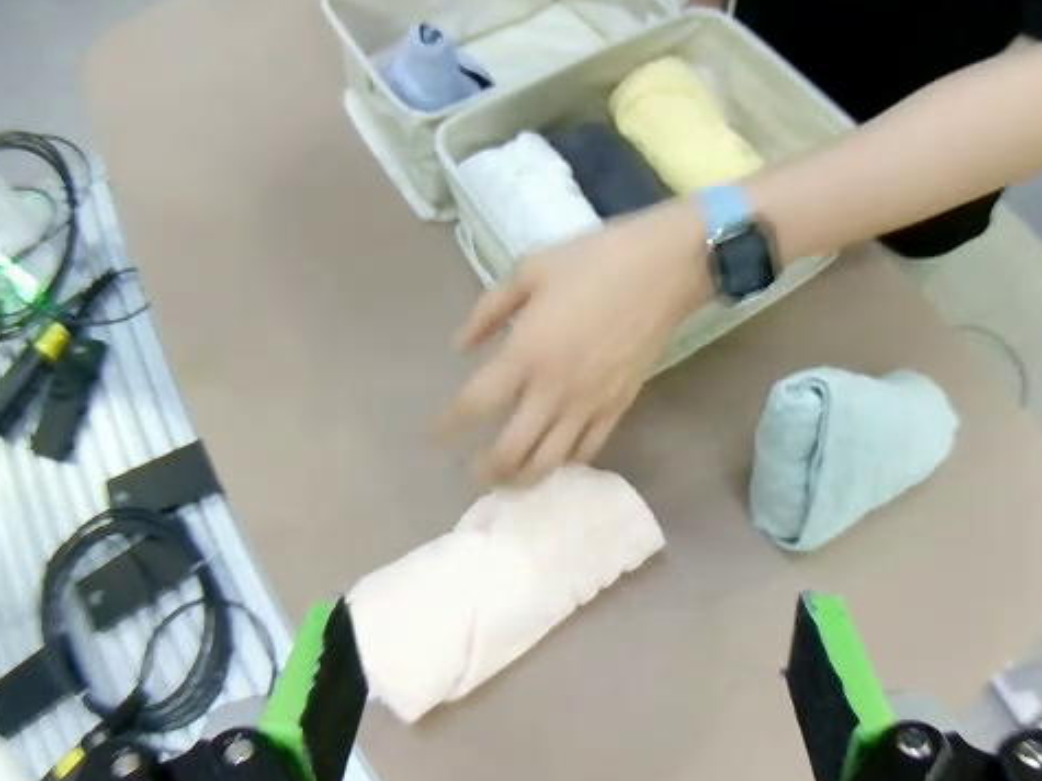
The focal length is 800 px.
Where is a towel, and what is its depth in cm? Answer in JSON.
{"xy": [474, 597], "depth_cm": 49.8}
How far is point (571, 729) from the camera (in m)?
0.531
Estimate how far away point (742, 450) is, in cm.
61.3
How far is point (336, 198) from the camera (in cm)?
72.5
